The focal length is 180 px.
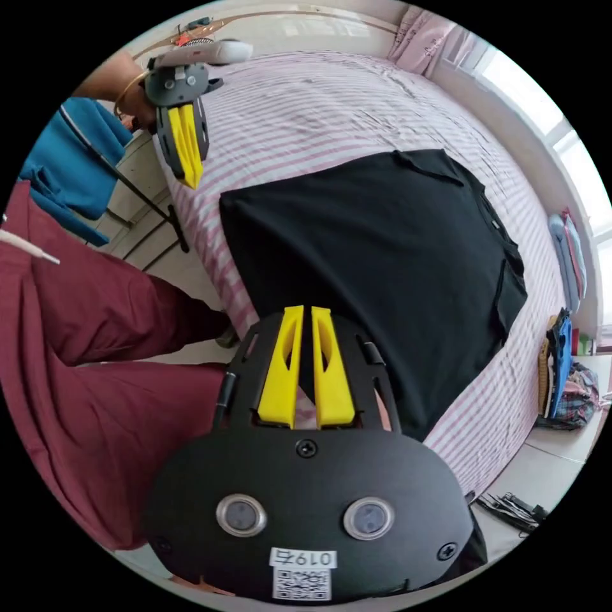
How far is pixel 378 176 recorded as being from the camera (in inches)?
10.21

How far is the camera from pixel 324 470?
3.9 centimetres

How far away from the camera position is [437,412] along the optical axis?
232 millimetres

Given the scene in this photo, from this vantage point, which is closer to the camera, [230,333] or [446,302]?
[446,302]

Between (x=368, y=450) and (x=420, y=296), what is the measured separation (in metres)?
0.26

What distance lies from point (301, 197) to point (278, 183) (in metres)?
0.05

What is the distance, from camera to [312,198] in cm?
24.7

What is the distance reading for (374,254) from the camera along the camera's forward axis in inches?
9.59

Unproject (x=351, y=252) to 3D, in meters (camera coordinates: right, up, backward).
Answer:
(0.061, 0.084, -0.241)

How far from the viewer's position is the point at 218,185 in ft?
0.80

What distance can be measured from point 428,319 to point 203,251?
1.266 feet

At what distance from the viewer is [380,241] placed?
24.7cm

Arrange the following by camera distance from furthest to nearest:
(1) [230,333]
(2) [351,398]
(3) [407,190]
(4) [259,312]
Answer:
(1) [230,333] > (3) [407,190] > (4) [259,312] > (2) [351,398]

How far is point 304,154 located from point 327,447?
40.8 centimetres

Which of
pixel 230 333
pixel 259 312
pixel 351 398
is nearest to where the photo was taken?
pixel 351 398

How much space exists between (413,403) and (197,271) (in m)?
0.97

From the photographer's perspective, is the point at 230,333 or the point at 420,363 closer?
the point at 420,363

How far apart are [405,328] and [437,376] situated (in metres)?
0.11

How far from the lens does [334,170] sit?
25.7 centimetres

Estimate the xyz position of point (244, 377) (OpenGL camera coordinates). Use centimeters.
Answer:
(-2.8, -2.8, -7.2)

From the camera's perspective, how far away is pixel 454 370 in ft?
0.79

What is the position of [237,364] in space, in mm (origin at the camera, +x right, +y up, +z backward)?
(-33, -24, -77)
